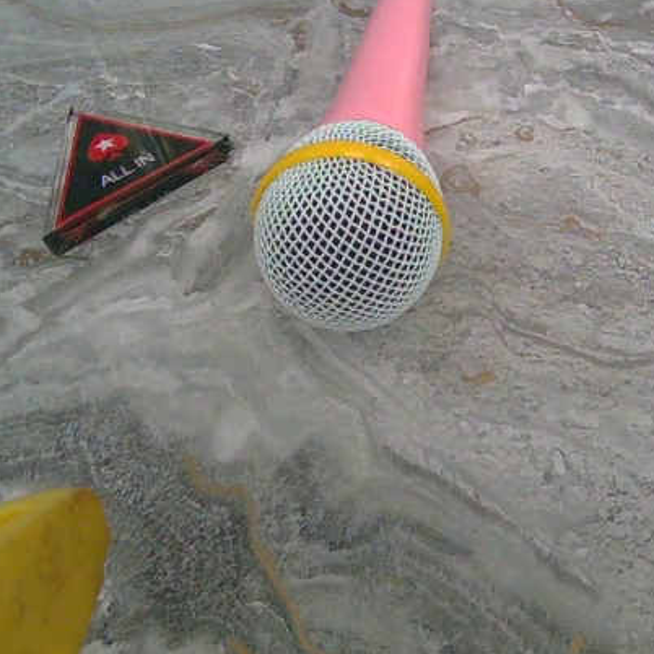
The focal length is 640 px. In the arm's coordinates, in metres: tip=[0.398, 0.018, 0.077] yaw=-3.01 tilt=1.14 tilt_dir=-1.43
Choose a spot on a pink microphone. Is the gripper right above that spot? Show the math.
Pink microphone: pixel (357, 200)
Where the gripper would land: (428, 616)
Gap right in the picture ≈ -0.015 m
Gap up in the picture ≈ 0.079 m
Picture right, in the arm's axes = (cos(yaw), sin(yaw)) = (cos(-3.01), sin(-3.01)) = (-0.991, -0.131)
Picture up, in the arm's axes = (-sin(yaw), cos(yaw)) = (0.131, -0.991)
Move = gap right · picture right + gap up · picture up = -0.015 · (-0.991, -0.131) + 0.079 · (0.131, -0.991) = (0.025, -0.076) m
Target = tip + move = (0.398, 0.018) + (0.025, -0.076) = (0.423, -0.058) m
Distance to move = √(0.025² + (-0.076)²) = 0.080 m
Lined up (within 0.02 m)? 0.080 ≥ 0.02, so no
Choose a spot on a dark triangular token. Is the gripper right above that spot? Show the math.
Dark triangular token: pixel (129, 171)
Where the gripper would land: (428, 616)
Gap right in the picture ≈ -0.101 m
Gap up in the picture ≈ 0.135 m
Picture right, in the arm's axes = (cos(yaw), sin(yaw)) = (cos(-3.01), sin(-3.01)) = (-0.991, -0.131)
Picture up, in the arm's axes = (-sin(yaw), cos(yaw)) = (0.131, -0.991)
Move = gap right · picture right + gap up · picture up = -0.101 · (-0.991, -0.131) + 0.135 · (0.131, -0.991) = (0.118, -0.121) m
Target = tip + move = (0.398, 0.018) + (0.118, -0.121) = (0.516, -0.103) m
Distance to move = √(0.118² + (-0.121)²) = 0.169 m
Lined up (within 0.02 m)? 0.169 ≥ 0.02, so no
